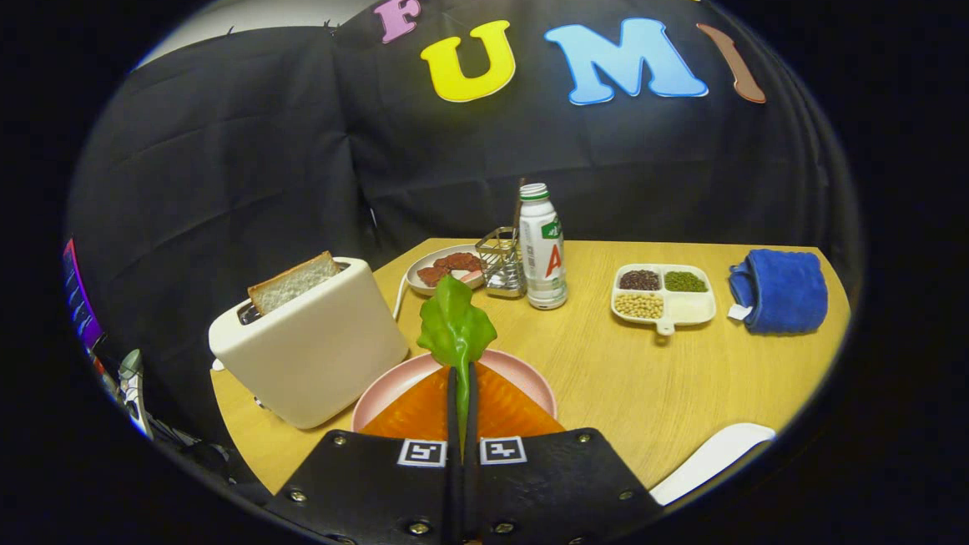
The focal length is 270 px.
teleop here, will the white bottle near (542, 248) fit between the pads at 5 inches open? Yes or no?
Yes

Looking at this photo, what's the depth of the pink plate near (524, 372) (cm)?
Roughly 25.3 centimetres from the viewpoint.

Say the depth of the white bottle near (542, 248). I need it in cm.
That's 34.8 centimetres.

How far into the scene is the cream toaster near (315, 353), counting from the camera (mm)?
Its depth is about 230 millimetres.

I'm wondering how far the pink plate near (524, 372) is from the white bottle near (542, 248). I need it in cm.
The distance is about 18.1 centimetres.

